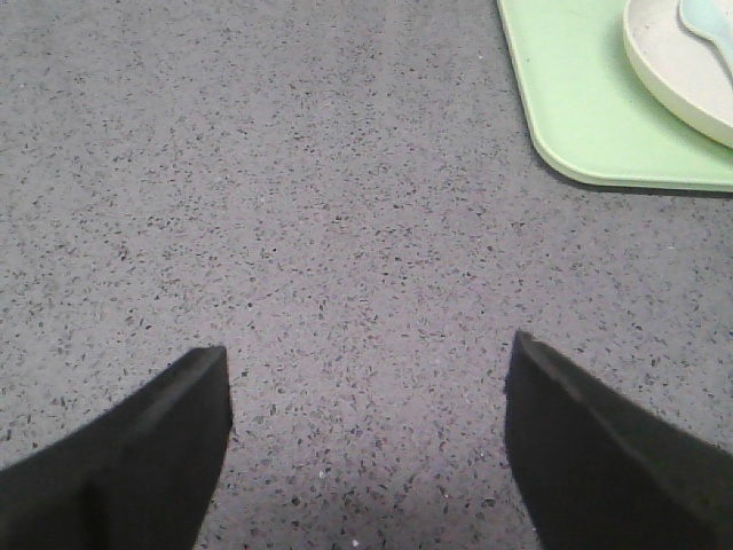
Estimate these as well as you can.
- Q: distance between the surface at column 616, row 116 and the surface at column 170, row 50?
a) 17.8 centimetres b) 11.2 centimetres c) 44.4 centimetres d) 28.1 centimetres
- d
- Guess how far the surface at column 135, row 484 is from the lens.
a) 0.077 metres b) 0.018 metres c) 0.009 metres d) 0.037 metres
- a
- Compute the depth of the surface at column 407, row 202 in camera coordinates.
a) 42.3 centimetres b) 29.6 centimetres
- b
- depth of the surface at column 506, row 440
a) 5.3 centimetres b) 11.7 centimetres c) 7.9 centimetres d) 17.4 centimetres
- b
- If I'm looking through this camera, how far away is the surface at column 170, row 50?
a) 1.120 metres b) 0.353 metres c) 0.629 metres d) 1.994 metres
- b
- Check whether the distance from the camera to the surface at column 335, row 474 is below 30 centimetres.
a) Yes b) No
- a
